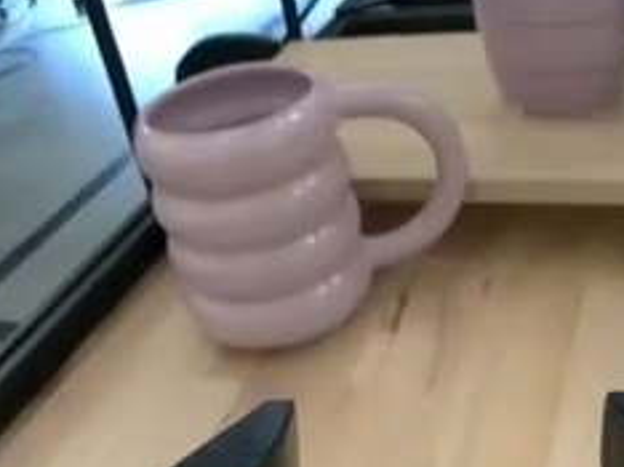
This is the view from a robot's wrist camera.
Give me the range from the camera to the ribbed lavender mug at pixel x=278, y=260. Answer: 13.9 in
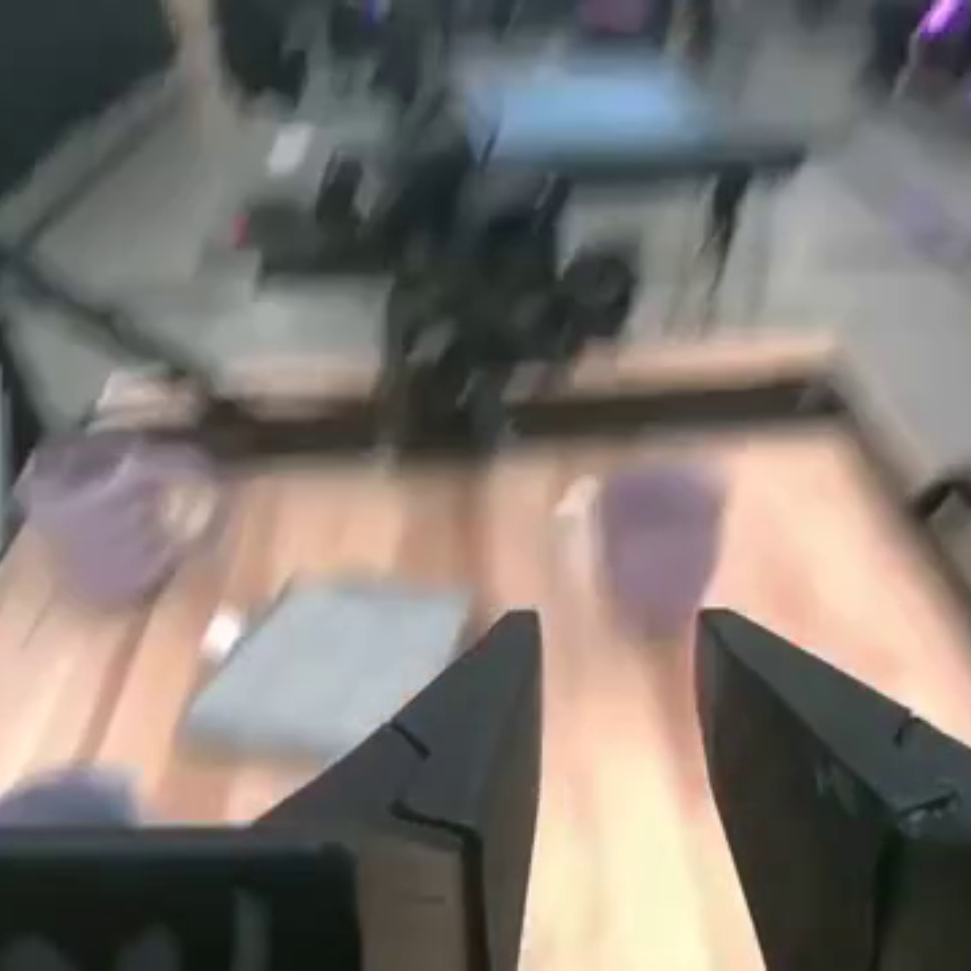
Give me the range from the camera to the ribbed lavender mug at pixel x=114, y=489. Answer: 23.8 in
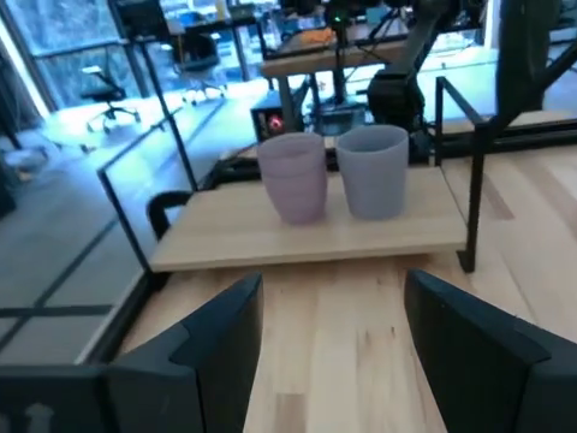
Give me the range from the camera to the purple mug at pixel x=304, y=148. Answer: 19.7 in
